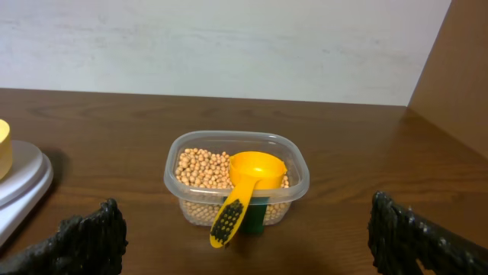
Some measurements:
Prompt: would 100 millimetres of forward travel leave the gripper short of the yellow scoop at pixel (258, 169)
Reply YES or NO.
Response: YES

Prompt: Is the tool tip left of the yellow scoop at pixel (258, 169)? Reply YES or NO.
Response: YES

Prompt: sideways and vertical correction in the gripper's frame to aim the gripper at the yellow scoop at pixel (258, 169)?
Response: 19 millimetres to the right and 90 millimetres down

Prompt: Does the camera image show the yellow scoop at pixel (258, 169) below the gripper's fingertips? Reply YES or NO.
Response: NO

